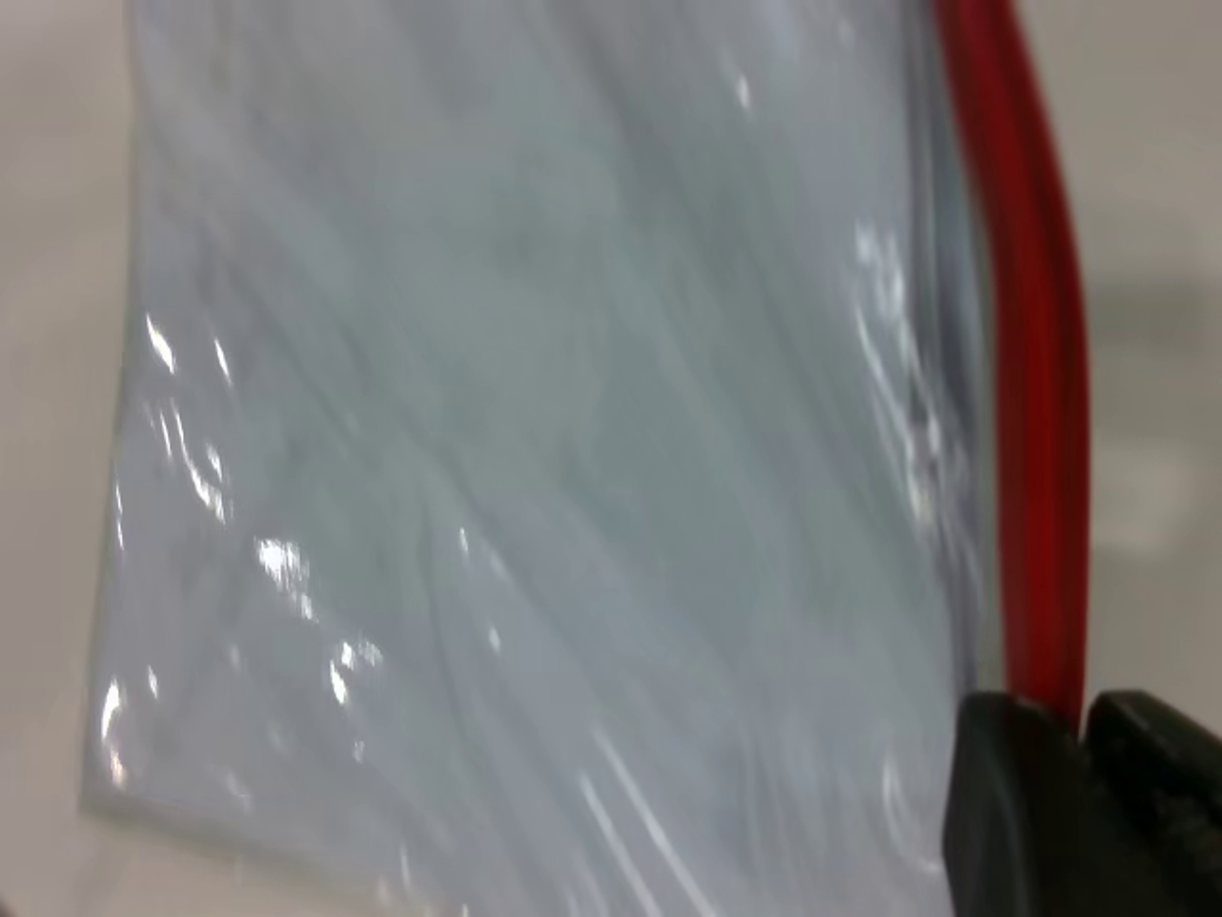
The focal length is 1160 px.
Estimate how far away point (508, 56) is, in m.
0.243
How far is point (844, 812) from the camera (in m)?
0.235
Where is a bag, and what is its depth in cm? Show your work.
Pixel: (535, 478)
Opposite edges: (115, 458), (988, 458)
Span in pixels = 988 - 115 = 873 px
Real span ≈ 19.4 cm
Depth = focal length × real span / span in pixels = 1160 × 19.4 / 873 = 25.8 cm
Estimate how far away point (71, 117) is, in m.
0.273
